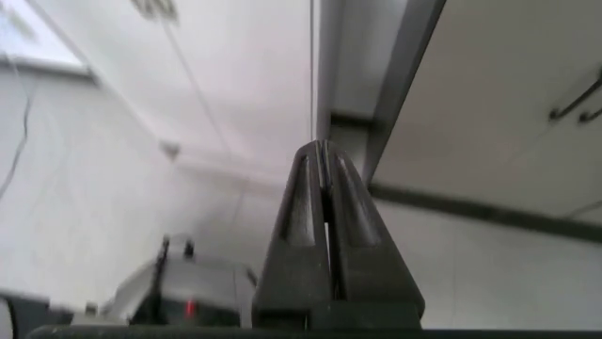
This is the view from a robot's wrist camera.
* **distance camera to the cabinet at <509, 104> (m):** 0.626
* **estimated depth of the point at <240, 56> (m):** 0.642
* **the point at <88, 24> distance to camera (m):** 0.659
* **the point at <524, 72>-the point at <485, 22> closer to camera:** point at <485, 22>
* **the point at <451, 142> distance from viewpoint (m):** 0.799
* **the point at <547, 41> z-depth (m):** 0.485
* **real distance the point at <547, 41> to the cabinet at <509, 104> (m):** 0.161
